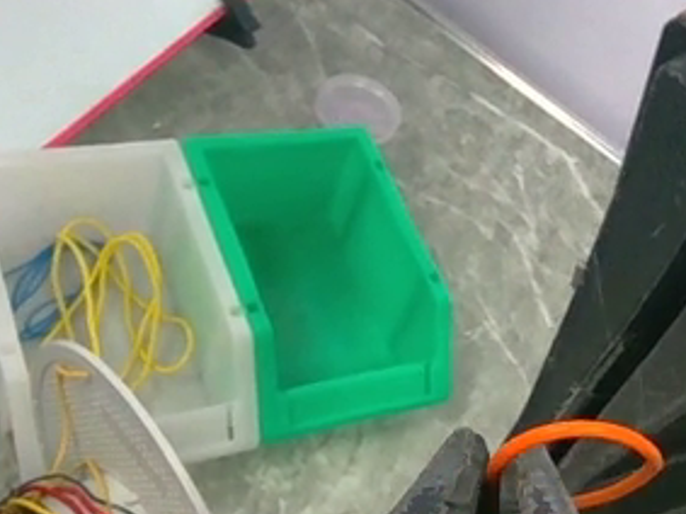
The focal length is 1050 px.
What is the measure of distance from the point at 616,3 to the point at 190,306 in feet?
1.473

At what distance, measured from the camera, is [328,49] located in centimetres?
84.8

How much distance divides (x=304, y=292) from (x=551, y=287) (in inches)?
7.26

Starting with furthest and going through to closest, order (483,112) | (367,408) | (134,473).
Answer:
(483,112) → (367,408) → (134,473)

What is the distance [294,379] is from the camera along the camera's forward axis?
653mm

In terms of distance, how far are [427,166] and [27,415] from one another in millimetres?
370

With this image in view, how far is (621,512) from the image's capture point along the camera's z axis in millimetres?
231

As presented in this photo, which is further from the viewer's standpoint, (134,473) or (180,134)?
(180,134)

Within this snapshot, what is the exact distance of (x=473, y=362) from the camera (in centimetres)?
69.5

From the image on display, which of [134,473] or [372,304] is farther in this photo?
[372,304]

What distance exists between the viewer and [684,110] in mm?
198

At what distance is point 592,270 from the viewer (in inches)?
8.57

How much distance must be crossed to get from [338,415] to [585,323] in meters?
0.402

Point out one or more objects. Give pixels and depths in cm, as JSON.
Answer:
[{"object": "green bin", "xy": [343, 270], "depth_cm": 71.4}, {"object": "white bin", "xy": [71, 166], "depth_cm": 62.3}]

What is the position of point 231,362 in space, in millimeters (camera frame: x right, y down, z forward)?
(-56, 57, 578)

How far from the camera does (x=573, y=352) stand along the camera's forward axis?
0.711 feet

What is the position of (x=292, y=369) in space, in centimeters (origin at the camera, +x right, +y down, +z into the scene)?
(-2.8, 7.0, 65.6)

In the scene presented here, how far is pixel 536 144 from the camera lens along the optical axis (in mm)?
845
